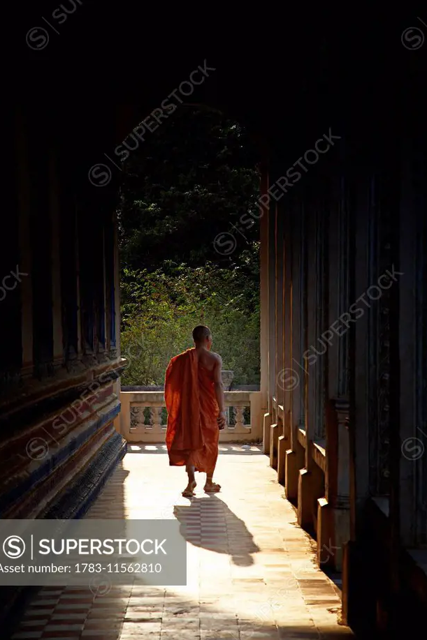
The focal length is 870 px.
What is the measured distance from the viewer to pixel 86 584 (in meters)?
6.19

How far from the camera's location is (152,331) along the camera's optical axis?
59.4ft

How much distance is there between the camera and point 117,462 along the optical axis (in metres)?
12.6

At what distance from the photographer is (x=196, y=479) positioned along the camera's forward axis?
1132 centimetres

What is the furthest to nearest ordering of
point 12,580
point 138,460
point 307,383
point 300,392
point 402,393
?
point 138,460
point 300,392
point 307,383
point 12,580
point 402,393

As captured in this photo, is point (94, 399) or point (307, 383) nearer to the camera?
point (307, 383)

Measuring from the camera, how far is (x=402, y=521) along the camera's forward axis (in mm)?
4102

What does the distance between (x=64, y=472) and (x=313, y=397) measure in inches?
92.6

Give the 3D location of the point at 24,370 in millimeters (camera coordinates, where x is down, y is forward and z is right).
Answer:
(385, 6633, -1442)

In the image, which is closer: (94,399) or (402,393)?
(402,393)

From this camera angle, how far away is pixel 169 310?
18636 mm

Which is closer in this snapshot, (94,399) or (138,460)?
(94,399)

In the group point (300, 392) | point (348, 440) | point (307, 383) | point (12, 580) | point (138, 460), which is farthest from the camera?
point (138, 460)

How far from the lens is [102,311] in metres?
12.2

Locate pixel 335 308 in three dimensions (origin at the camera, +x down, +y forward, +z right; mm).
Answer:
(-93, 6783, 953)

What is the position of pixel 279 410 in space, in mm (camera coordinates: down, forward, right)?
(1248, 11889, 903)

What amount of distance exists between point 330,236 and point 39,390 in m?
2.58

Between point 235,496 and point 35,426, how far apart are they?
404cm

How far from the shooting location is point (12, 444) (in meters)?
5.70

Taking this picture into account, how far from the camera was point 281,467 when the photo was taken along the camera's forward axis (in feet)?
34.6

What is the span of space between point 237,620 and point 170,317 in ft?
44.0

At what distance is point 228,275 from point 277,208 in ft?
33.7

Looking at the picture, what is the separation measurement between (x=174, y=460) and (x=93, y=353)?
1.75 meters
